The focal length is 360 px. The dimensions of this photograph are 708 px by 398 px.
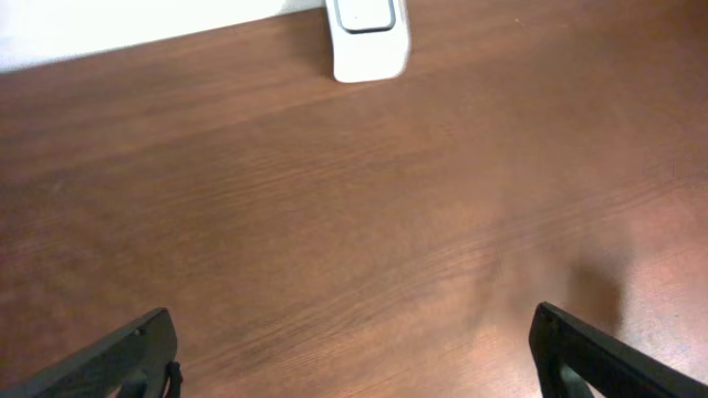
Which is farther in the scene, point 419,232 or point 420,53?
point 420,53

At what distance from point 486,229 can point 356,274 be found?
6.67 inches

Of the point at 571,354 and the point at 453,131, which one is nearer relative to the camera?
the point at 571,354

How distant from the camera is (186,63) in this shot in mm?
466

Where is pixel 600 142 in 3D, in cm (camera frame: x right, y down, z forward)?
(34.5, -8.2, 50.2)

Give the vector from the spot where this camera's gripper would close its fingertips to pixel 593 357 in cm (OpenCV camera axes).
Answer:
(4.9, -0.2, -2.3)

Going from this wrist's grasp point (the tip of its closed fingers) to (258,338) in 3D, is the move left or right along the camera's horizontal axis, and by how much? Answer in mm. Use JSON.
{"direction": "left", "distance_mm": 100}

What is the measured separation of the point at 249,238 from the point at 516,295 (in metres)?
0.315

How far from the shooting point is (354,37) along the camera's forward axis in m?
0.430

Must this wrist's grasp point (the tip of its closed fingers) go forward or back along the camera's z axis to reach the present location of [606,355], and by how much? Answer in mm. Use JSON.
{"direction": "back", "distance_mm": 25}

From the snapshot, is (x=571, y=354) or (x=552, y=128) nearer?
(x=571, y=354)

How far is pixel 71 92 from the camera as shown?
0.435 metres

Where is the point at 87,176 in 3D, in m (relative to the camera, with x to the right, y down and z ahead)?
(-0.305, -0.027, 0.406)

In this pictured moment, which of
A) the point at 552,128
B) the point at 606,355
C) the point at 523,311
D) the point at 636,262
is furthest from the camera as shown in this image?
the point at 552,128

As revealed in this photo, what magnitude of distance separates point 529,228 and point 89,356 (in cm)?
46.4

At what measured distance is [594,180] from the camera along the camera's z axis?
0.480m

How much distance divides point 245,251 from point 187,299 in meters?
0.075

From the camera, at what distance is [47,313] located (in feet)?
1.173

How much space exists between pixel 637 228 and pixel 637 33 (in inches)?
13.57

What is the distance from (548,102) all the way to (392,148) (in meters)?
0.248

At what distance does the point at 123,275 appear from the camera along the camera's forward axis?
14.83 inches

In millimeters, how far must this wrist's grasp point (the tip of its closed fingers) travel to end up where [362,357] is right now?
312

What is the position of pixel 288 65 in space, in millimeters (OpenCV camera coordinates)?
(-90, -180, 482)

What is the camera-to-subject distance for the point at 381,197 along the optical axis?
438 mm

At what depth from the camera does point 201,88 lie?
45.7cm

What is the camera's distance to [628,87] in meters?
0.541

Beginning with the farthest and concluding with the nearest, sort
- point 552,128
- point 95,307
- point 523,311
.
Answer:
point 552,128 > point 523,311 > point 95,307
